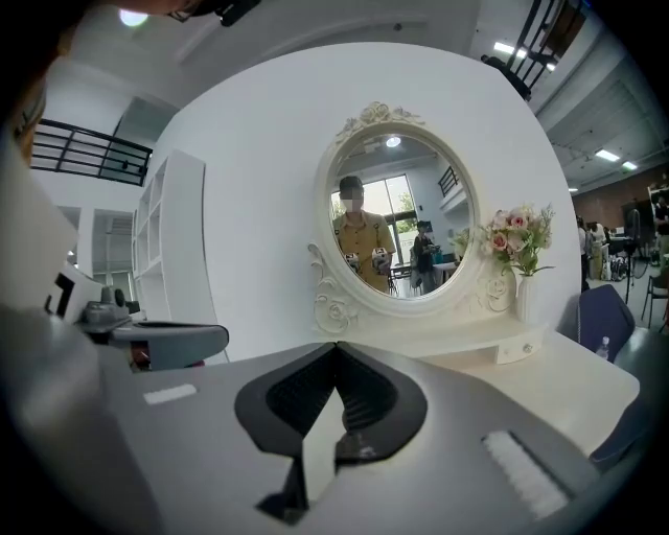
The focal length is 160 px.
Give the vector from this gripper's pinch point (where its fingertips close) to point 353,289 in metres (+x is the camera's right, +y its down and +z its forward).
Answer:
(0.059, 0.021, 0.350)

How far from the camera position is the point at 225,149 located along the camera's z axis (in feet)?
2.225

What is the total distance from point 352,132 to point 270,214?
428 millimetres

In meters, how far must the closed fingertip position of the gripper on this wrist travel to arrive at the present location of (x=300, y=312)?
0.498

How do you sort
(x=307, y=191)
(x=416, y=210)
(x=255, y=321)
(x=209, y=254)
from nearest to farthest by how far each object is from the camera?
(x=416, y=210) < (x=307, y=191) < (x=255, y=321) < (x=209, y=254)

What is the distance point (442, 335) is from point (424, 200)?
16.20 inches

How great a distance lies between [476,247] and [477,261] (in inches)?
1.61

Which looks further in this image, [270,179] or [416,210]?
[270,179]

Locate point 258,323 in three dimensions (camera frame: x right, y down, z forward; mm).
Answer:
(-345, 262, 638)

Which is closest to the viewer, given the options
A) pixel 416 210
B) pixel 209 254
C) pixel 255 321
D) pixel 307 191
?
pixel 416 210

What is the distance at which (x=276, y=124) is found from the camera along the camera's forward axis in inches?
22.27

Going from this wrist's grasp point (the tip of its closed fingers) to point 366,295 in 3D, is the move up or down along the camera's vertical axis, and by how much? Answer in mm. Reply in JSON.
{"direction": "down", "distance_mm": 35}

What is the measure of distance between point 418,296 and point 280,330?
0.538 meters

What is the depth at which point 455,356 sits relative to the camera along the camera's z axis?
36.1 centimetres

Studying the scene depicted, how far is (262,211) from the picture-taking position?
0.600 metres

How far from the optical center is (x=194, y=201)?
0.701 metres

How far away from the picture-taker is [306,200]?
21.12 inches

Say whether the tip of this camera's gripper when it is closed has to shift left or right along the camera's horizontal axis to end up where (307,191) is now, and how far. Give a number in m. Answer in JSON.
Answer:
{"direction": "left", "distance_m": 0.095}

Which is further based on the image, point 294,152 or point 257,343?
point 257,343

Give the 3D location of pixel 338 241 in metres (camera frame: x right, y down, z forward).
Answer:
(0.007, -0.072, 0.489)

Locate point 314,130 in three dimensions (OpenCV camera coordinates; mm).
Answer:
(-88, -541, 514)

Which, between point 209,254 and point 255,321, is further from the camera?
point 209,254

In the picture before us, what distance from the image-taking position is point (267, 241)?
600 millimetres

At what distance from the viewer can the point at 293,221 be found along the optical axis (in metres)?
0.558

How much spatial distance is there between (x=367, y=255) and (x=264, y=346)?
60.3 cm

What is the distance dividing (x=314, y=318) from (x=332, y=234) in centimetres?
28.1

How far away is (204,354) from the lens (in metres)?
0.106
